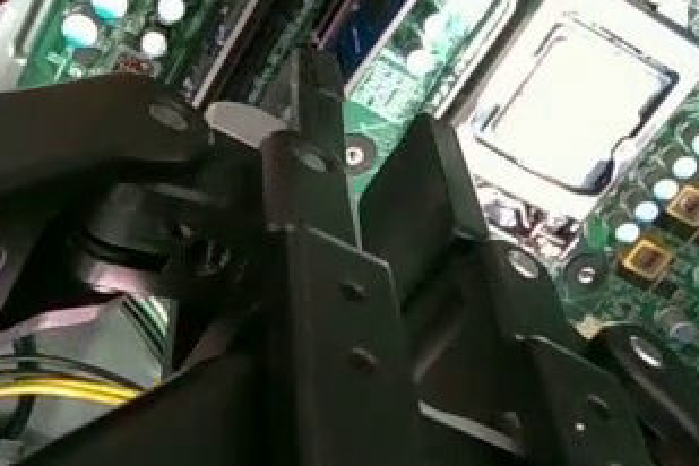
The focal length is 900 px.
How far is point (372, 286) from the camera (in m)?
0.096
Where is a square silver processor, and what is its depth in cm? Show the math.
Location: (553, 118)
Edge pixels: (496, 186), (643, 5)
Size in pixels = sqrt((643 - 496)**2 + (186 - 5)**2) = 233 px
Physical size ~ 5.4 cm
Depth = focal length * physical size / size in pixels = 900 * 5.4 / 233 = 20.9 cm
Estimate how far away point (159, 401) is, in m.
0.079
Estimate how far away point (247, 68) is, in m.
0.207
